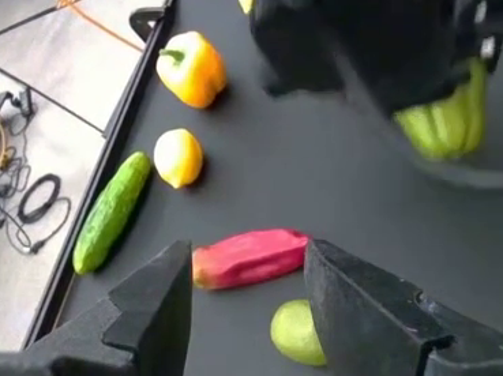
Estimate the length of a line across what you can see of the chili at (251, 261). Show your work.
True size: about 4.6 cm
Endpoints: (245, 231), (256, 282)
Apparent size = sqrt((256 - 245)^2 + (282 - 231)^2) = 52 px
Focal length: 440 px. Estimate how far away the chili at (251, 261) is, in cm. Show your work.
Depth = focal length * true size / apparent size = 440 * 4.6 / 52 = 38.9 cm
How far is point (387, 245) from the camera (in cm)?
35.5
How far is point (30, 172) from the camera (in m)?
2.560
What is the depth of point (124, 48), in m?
2.704
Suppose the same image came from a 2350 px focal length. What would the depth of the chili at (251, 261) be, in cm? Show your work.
Depth = focal length * true size / apparent size = 2350 * 4.6 / 52 = 207.9 cm
